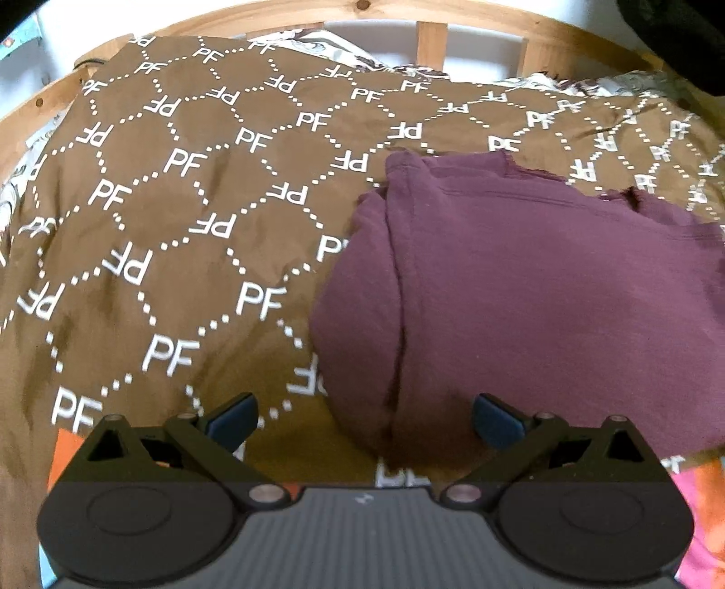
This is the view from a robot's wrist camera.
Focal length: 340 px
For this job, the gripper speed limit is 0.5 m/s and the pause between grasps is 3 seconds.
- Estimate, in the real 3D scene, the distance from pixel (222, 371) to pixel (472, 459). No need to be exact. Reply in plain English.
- Somewhere around 15 cm.
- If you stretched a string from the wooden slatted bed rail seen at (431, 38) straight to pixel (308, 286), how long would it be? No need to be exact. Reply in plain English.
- Roughly 45 cm.
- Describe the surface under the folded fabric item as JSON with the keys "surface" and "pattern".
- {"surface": "brown cloth", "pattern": "white PF letters and dotted lines"}
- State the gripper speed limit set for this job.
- The gripper speed limit is 0.5 m/s.
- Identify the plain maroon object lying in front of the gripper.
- It is a piece of folded fabric that looks like a garment.
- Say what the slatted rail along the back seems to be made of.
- Light-coloured wood
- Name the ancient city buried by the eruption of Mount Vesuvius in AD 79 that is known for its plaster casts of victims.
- Pompeii
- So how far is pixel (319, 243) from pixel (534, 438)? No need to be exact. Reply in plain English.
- Estimated: 21 cm.
